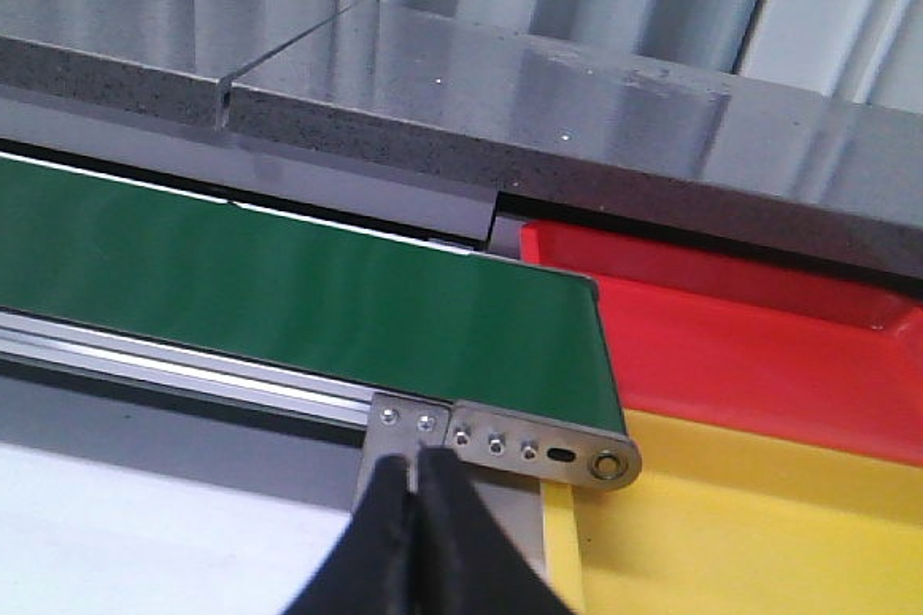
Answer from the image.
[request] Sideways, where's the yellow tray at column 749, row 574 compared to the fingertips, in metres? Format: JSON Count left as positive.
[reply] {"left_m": -0.151}
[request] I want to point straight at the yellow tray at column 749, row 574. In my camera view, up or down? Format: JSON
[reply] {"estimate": "down"}
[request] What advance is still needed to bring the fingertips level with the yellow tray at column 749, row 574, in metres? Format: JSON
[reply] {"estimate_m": 0.197}
